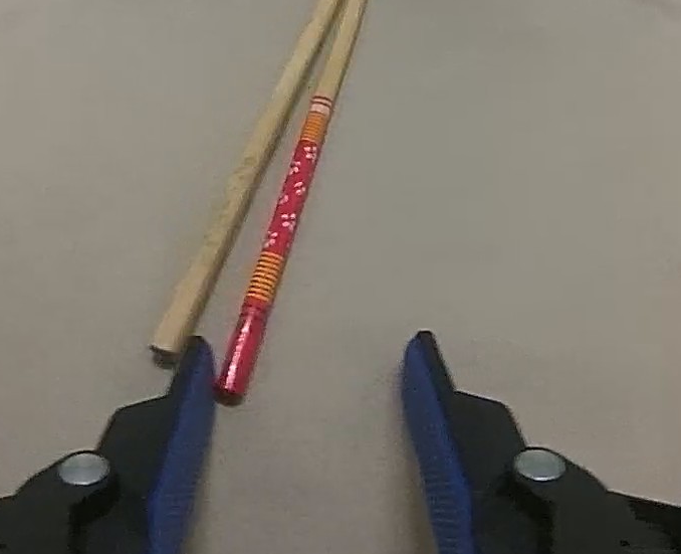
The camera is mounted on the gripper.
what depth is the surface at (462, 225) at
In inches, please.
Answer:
That's 5.9 inches.
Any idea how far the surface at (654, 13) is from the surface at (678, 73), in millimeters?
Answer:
I'd say 38 millimeters.
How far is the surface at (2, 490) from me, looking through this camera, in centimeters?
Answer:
I'd estimate 11.4 centimeters.
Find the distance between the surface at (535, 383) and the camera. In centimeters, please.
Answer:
The camera is 12.9 centimeters from the surface at (535, 383).
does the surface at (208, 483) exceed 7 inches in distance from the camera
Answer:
Nope
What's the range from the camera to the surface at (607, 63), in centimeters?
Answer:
Maybe 18.6 centimeters.
